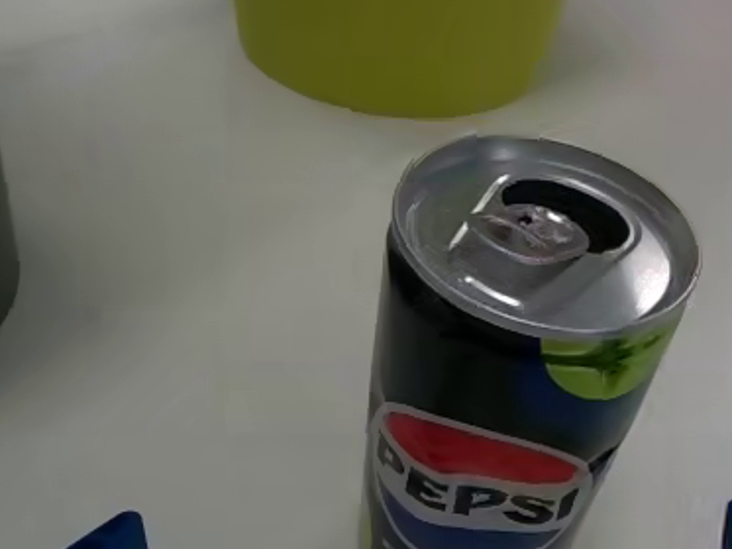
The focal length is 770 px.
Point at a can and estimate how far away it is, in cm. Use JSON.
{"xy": [519, 322], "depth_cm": 11.3}
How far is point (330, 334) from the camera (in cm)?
24.7
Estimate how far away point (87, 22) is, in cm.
37.6
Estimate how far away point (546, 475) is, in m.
0.14
